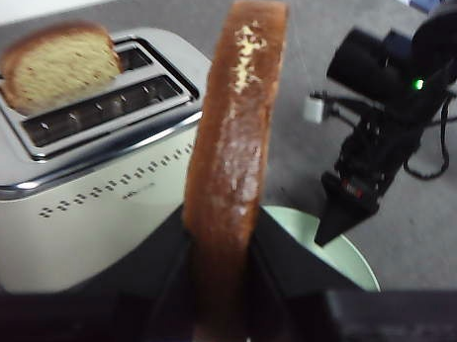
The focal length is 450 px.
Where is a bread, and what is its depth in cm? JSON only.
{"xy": [228, 163], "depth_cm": 9.5}
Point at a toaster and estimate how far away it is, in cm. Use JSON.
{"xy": [65, 186], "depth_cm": 35.0}
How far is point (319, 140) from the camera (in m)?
0.670
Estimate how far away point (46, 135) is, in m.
0.373
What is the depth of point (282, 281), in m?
0.082
